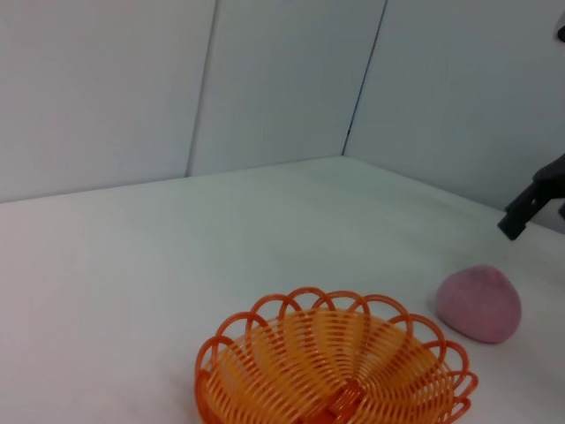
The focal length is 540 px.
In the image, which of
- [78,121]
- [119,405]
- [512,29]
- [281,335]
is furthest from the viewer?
[512,29]

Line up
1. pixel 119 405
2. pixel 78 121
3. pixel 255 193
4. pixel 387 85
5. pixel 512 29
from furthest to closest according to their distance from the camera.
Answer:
pixel 387 85, pixel 512 29, pixel 255 193, pixel 78 121, pixel 119 405

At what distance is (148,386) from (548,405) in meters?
0.256

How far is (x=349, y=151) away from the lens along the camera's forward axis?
0.890 metres

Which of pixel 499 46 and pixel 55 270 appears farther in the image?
pixel 499 46

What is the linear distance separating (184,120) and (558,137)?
49.3cm

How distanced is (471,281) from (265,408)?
21.4 cm

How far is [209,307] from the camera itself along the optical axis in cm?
37.2

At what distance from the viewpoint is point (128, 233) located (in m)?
0.451

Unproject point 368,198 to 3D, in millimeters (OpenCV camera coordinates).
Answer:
(120, -21, 704)

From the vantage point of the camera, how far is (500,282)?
0.415 meters

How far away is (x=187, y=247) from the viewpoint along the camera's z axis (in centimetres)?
45.1

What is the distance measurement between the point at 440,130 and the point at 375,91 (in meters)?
0.119

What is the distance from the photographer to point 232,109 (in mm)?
629

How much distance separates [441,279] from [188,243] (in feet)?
0.779

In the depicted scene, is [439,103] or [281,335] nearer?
[281,335]

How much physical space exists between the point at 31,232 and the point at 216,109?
263 mm

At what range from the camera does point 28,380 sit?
274 millimetres

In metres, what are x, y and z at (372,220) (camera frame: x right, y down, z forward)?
(0.112, 0.007, 0.623)

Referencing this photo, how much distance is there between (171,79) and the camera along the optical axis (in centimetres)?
54.1

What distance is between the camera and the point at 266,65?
0.643 meters

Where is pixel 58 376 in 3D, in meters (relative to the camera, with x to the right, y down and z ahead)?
(-0.113, 0.084, 0.281)

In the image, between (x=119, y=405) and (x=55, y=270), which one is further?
(x=55, y=270)
